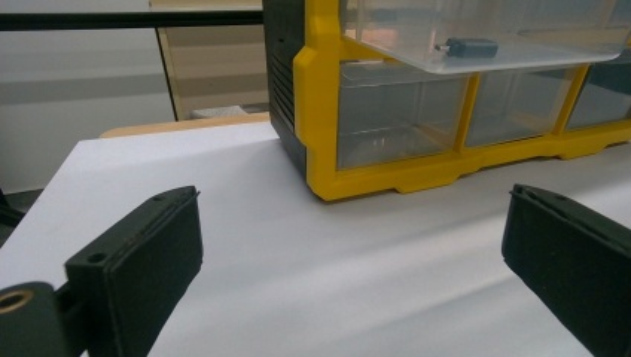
the spot at pixel <218, 222> z-depth	234 millimetres
the spot at pixel <390, 332>-to-spot at pixel <533, 109> depth gap	137 millimetres
range the spot at pixel <503, 116> to the spot at pixel <158, 37>	1262 millimetres
lens-to-spot at pixel <238, 104> distance	1418 millimetres
